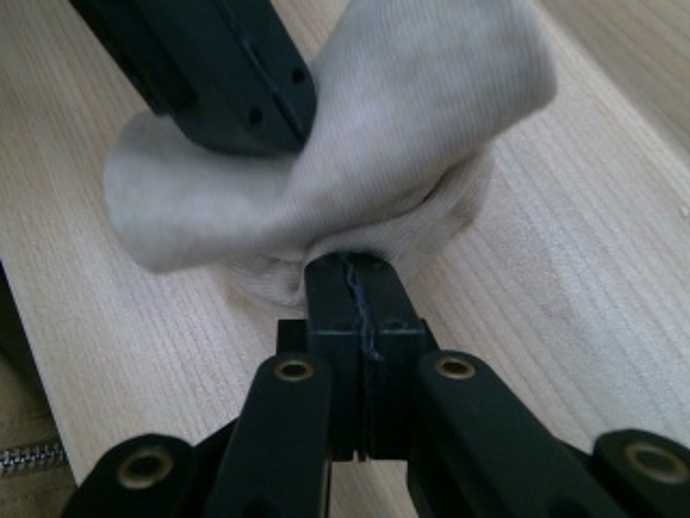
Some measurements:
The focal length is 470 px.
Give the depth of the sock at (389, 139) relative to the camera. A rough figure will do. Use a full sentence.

Relative to the camera, the sock at (389, 139) sits at a depth of 8 cm.

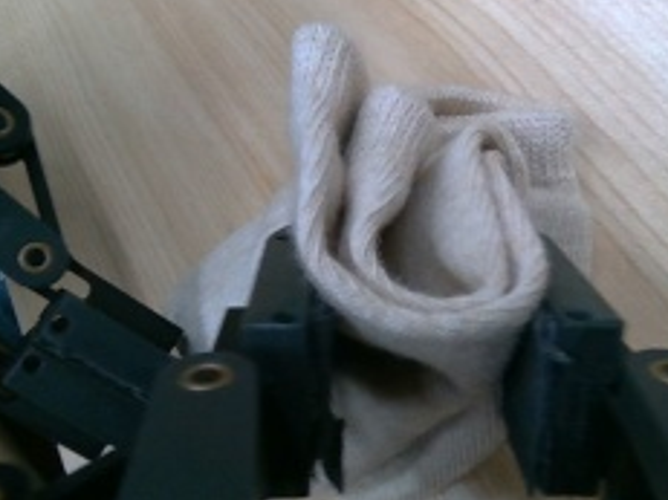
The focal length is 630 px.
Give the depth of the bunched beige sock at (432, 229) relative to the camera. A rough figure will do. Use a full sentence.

Relative to the camera, the bunched beige sock at (432, 229) sits at a depth of 8 cm.

